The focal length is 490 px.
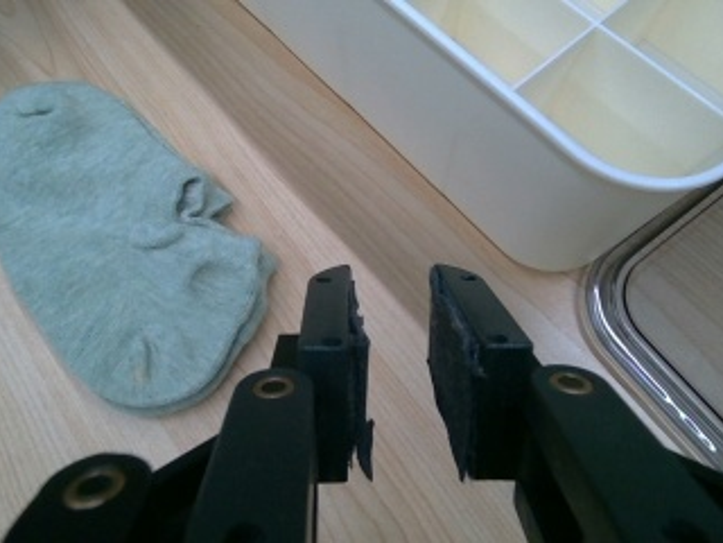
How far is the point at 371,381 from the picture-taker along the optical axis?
175 millimetres

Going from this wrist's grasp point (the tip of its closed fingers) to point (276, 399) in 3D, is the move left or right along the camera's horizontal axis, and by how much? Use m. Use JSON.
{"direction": "left", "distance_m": 0.018}

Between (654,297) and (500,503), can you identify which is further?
(654,297)

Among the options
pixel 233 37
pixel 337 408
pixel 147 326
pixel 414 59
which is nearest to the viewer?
pixel 337 408

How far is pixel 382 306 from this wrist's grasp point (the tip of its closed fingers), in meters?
0.072

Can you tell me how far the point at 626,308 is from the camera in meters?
0.183

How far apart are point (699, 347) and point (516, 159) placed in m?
0.106

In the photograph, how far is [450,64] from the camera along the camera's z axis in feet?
0.430

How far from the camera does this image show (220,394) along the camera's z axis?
0.175 metres

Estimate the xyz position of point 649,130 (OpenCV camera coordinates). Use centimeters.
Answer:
(10.1, -5.0, 17.4)

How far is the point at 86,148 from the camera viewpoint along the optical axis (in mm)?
201

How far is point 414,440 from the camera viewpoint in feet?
0.553

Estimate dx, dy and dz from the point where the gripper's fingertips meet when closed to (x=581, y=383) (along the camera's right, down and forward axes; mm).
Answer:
(25, 7, -42)

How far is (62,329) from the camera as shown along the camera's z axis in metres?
0.179

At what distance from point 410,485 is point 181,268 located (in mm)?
115

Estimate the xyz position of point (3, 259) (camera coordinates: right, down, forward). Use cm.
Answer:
(-14.3, -0.5, 19.1)

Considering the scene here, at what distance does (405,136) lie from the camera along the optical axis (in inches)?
7.32

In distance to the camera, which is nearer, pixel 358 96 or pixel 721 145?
pixel 721 145

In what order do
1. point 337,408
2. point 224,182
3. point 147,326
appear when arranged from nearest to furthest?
point 337,408 → point 147,326 → point 224,182

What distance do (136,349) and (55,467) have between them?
0.048 m

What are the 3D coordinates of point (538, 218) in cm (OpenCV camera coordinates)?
(5.4, -1.6, 15.1)

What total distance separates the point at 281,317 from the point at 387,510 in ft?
0.249

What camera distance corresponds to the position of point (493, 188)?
0.521 feet

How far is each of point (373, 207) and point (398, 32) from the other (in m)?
0.072

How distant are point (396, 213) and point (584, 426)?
0.471ft

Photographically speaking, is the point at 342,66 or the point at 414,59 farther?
the point at 342,66

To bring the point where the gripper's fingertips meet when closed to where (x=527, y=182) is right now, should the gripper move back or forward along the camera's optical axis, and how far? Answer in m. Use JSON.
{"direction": "forward", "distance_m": 0.028}
